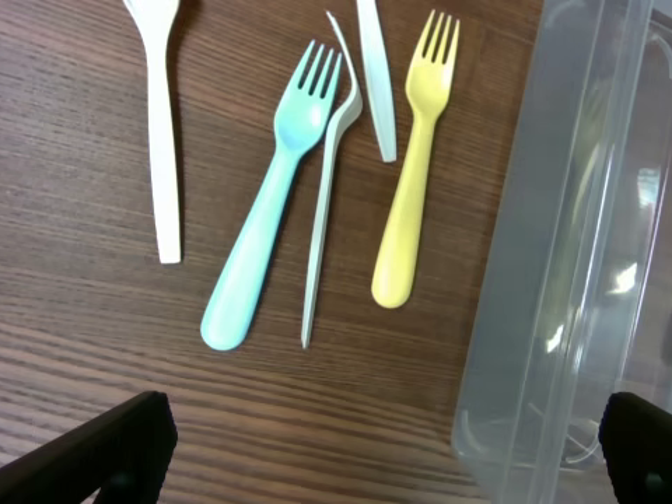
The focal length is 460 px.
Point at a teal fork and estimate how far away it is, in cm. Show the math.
Position in the image: (304, 105)
Edge pixels: (219, 349), (320, 65)
Apparent span = √((320 - 219)² + (349 - 65)²) = 301 px
Real span ≈ 15.3 cm
Distance from the camera = focal length · real span / apparent span = 460 · 15.3 / 301 = 23.4 cm
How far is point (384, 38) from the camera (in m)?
0.25
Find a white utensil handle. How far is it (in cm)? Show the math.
Position in the image: (161, 142)
Edge pixels: (154, 49), (170, 262)
Apparent span = √((170 - 154)² + (262 - 49)²) = 214 px
Real span ≈ 10.1 cm
Distance from the camera = focal length · real span / apparent span = 460 · 10.1 / 214 = 21.7 cm
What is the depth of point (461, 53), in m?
0.26
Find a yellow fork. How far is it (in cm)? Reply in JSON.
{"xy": [429, 79], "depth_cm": 24.9}
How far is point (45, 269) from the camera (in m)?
0.21
